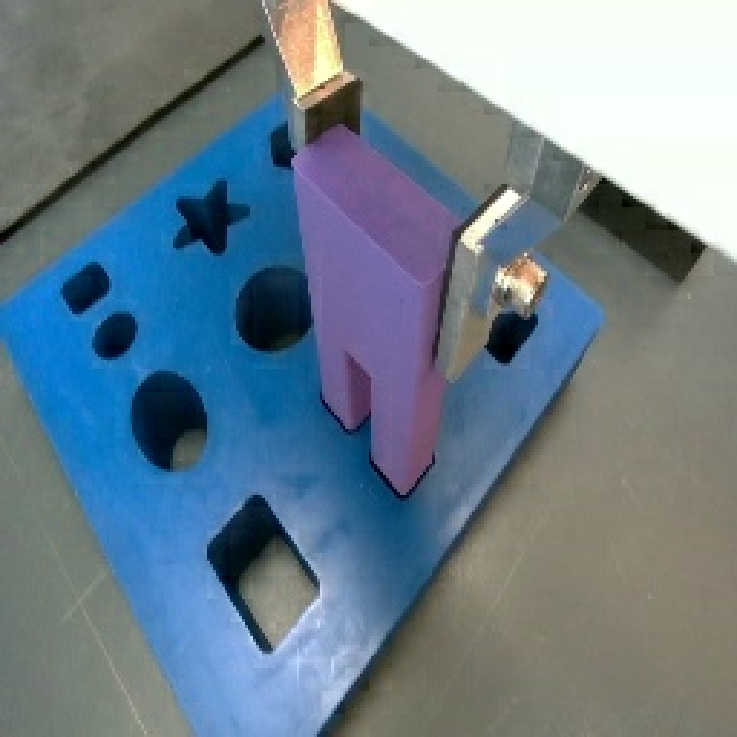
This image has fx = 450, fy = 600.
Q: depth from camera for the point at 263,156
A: 11.0 in
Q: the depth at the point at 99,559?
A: 9.3 in
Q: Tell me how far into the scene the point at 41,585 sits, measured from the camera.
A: 9.1 in
